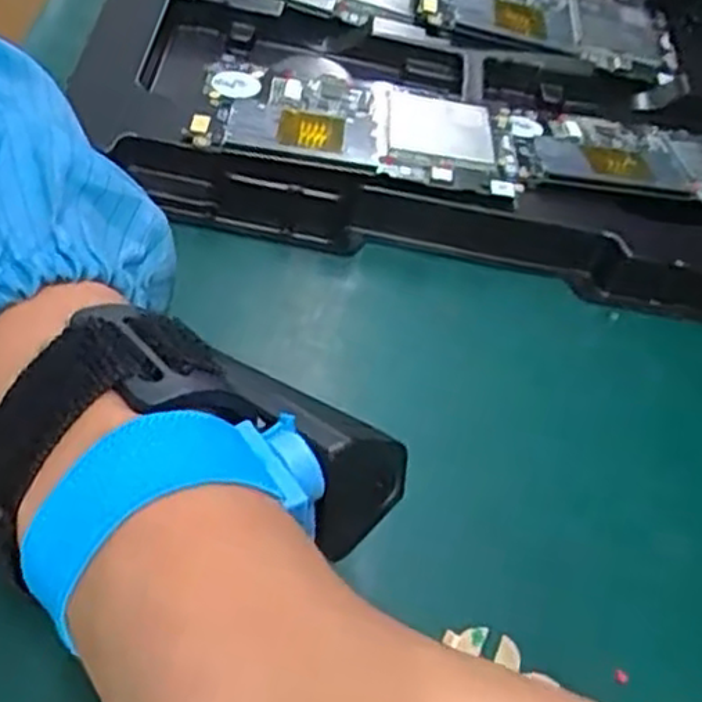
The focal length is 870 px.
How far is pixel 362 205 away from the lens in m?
0.33

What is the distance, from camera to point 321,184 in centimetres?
31.7

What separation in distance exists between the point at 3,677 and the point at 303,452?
4.38 inches

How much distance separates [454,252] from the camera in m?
0.34

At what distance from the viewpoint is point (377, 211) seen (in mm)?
332

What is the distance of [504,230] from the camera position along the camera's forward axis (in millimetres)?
337

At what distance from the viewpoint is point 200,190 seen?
0.32 m

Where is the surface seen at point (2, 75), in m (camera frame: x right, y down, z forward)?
(-0.108, -0.086, 0.257)

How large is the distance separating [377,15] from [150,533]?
0.32 metres

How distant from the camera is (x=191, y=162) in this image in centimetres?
31.9

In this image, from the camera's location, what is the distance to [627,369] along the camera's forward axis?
330mm

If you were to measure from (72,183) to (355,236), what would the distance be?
0.14 m

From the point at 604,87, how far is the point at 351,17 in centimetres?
11.8

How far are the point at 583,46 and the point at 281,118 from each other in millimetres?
162

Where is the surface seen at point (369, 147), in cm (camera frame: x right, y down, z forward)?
(0.6, -7.6, 32.6)

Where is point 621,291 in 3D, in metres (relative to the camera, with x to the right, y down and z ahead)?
(0.100, -0.023, 0.343)

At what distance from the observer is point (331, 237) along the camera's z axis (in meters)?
0.33
